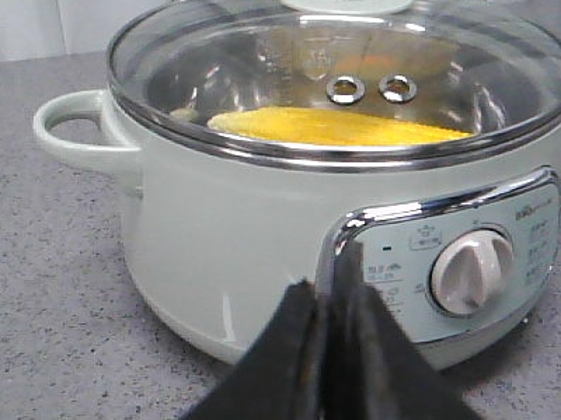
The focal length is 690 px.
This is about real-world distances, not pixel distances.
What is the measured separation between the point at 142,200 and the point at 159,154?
0.109ft

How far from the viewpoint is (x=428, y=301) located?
28.9cm

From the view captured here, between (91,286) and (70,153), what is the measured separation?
0.140 meters

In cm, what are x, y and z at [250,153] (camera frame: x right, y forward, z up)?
(-1.2, 26.9, 2.2)

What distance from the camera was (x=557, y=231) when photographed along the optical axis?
1.032 feet

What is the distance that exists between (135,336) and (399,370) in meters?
0.315

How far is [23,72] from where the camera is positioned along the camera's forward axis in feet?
2.379

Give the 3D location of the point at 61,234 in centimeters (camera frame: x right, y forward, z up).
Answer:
(-14.4, 47.2, -1.6)

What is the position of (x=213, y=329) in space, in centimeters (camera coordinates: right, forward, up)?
(-3.0, 32.3, -5.5)

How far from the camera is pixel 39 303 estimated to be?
413 millimetres

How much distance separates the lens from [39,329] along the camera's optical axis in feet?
1.294

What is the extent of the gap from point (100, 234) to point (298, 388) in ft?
1.319

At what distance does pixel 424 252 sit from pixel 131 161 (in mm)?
134

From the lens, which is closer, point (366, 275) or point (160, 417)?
point (366, 275)

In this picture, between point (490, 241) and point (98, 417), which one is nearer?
point (490, 241)

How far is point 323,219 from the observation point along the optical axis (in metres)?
0.272

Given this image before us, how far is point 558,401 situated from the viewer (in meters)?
0.336

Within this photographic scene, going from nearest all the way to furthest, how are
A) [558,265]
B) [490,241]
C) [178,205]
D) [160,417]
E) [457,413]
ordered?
1. [457,413]
2. [490,241]
3. [178,205]
4. [160,417]
5. [558,265]

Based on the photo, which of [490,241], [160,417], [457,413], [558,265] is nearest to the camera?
[457,413]

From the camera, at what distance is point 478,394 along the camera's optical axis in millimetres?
342

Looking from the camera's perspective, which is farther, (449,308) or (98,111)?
(98,111)

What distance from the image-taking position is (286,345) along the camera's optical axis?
0.322ft

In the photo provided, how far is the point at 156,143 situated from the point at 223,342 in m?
0.096
